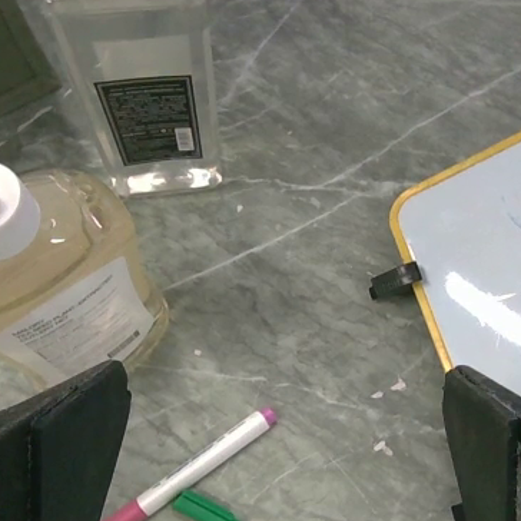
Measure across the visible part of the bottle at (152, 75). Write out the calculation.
Actual span ≈ 7.2 cm
Edges: (72, 82), (212, 70)
Apparent span = sqrt((212 - 72)^2 + (82 - 70)^2) = 141 px
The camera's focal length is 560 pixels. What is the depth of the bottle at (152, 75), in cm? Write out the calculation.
Depth = focal length * actual span / apparent span = 560 * 7.2 / 141 = 28.6 cm
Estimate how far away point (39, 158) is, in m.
0.399
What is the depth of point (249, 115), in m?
0.428
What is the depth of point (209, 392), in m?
0.353
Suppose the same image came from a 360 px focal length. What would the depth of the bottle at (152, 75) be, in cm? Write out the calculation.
Depth = focal length * actual span / apparent span = 360 * 7.2 / 141 = 18.4 cm
